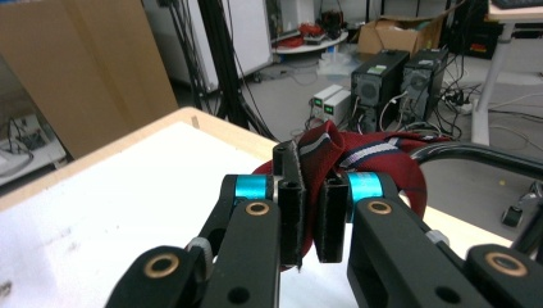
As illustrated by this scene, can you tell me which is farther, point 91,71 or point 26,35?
point 91,71

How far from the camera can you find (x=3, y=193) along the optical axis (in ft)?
5.07

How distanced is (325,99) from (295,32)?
53.40 inches

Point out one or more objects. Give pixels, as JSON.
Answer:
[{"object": "dark red striped bow tie", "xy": [359, 157]}]

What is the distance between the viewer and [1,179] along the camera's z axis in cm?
156.9

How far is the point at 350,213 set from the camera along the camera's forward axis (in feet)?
0.28

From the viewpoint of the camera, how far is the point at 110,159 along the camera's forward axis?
1.681 feet

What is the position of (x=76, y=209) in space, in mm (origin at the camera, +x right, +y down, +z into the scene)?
(-291, 84, 411)

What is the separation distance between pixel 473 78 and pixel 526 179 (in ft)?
3.36

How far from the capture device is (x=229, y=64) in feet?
4.35

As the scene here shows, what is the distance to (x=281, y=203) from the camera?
0.08 meters

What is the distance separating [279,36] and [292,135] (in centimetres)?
145.6

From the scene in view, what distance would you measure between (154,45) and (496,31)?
2430mm

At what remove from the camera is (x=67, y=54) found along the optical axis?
1483mm

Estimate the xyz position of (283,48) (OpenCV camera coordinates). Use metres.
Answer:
(0.114, -1.003, 2.657)

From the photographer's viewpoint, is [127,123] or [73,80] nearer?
[73,80]

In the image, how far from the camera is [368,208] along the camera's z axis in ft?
0.23

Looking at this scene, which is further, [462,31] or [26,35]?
[462,31]
